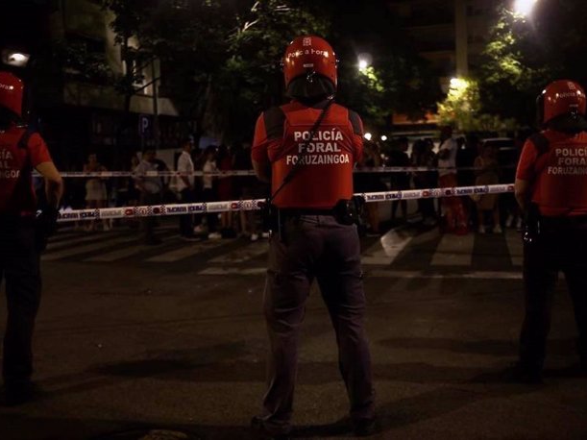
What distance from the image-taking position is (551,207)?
503 centimetres

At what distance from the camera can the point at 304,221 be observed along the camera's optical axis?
3.97m

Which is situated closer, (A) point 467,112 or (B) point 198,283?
(B) point 198,283

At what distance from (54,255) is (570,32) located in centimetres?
1249

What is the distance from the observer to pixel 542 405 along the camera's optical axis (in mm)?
4510

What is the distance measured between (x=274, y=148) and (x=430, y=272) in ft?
19.8

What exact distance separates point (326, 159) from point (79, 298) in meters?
5.42

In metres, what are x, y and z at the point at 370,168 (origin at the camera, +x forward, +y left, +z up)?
(13.07, -1.33, 0.89)

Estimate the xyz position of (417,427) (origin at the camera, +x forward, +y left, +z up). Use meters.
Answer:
(4.23, -0.70, -1.16)

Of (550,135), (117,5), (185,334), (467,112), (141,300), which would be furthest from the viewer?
(467,112)

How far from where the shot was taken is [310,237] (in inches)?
156

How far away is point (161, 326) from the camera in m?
7.01

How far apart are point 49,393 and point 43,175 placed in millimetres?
1448

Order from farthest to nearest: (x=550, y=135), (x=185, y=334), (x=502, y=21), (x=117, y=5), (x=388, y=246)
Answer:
(x=502, y=21)
(x=117, y=5)
(x=388, y=246)
(x=185, y=334)
(x=550, y=135)

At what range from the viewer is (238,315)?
24.2 feet

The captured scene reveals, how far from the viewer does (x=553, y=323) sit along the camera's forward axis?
6.68 m

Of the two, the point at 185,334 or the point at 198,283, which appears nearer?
the point at 185,334

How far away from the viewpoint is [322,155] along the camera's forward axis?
3.98 meters

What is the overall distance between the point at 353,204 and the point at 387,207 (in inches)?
656

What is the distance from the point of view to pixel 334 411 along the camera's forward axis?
4.52 meters

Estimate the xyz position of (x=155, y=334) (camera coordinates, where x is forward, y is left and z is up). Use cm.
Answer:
(667, 122, -101)

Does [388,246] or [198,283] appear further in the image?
[388,246]

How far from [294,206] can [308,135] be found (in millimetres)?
375
